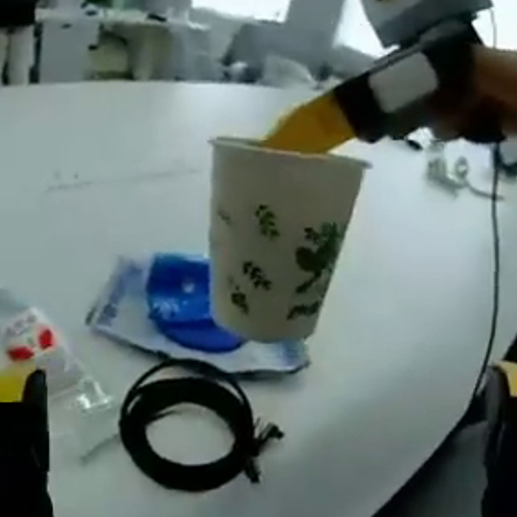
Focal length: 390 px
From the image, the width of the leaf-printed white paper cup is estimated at 5.4 cm.
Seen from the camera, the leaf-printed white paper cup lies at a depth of 14.6 cm.
